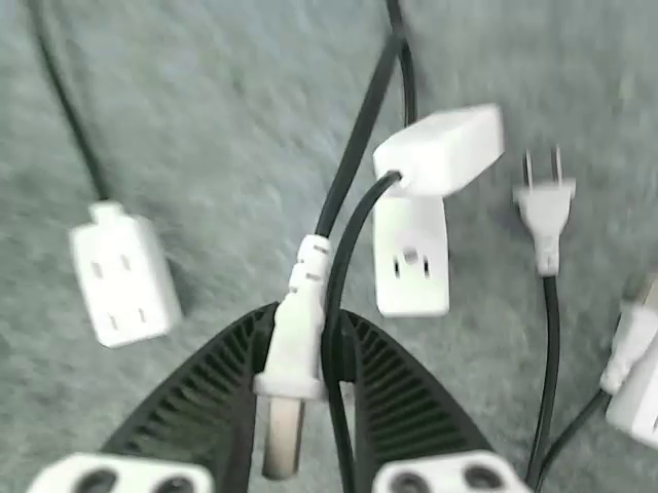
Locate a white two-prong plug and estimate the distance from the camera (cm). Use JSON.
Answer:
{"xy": [293, 350], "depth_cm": 11.3}

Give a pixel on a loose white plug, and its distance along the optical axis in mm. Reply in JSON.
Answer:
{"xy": [543, 204], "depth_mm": 202}

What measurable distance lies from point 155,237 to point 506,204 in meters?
0.156

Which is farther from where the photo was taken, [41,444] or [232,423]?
[41,444]

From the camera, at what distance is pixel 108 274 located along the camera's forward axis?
0.186 metres

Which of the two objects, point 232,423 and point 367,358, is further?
point 367,358

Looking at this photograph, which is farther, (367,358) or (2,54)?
(2,54)

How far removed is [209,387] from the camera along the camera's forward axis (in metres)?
0.096

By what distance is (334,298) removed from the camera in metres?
0.132

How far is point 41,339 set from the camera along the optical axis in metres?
0.205

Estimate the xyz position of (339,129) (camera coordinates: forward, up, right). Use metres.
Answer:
(0.207, 0.052, 0.001)

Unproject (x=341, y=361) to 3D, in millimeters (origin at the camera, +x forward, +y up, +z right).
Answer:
(123, -30, 1)

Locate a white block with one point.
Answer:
[441,149]

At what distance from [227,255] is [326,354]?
9.6 cm

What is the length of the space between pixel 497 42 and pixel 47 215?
213 millimetres

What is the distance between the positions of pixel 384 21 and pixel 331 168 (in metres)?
0.069

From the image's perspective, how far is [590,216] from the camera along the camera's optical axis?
0.213m

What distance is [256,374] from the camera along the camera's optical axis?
0.109 meters

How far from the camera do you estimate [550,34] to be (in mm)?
209

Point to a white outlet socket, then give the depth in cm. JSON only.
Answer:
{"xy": [411, 258], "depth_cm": 19.1}

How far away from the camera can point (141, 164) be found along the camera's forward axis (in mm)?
204
